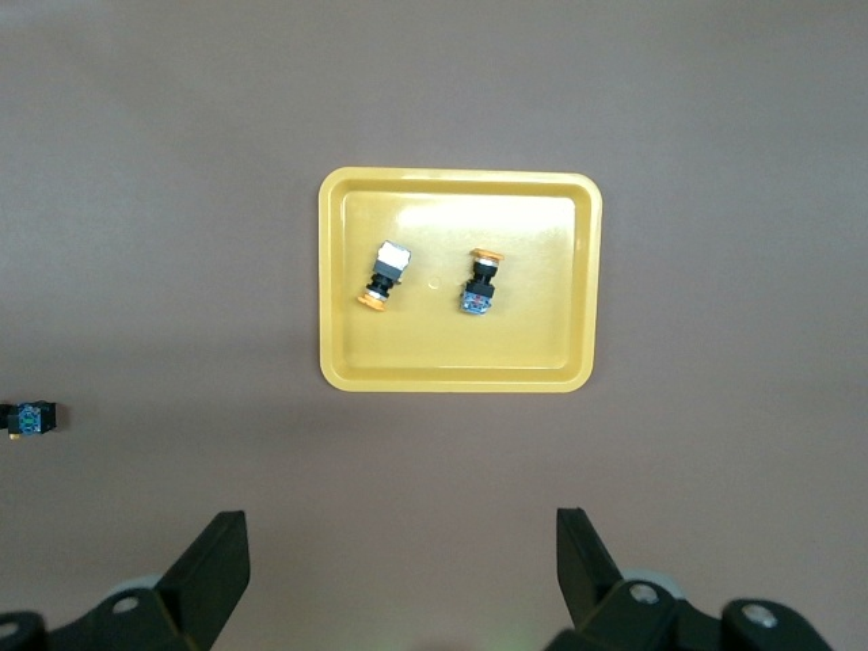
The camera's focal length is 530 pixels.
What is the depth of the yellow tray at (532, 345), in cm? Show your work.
Real size ≈ 33.3 cm
Edge pixels: (320, 280), (597, 280)
Apparent size = 597 - 320 = 277 px
Distance from the camera = focal length · real size / apparent size = 530 · 33.3 / 277 = 63.7 cm
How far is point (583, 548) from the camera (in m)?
0.12
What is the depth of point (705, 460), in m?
0.69
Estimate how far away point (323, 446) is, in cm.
67.1
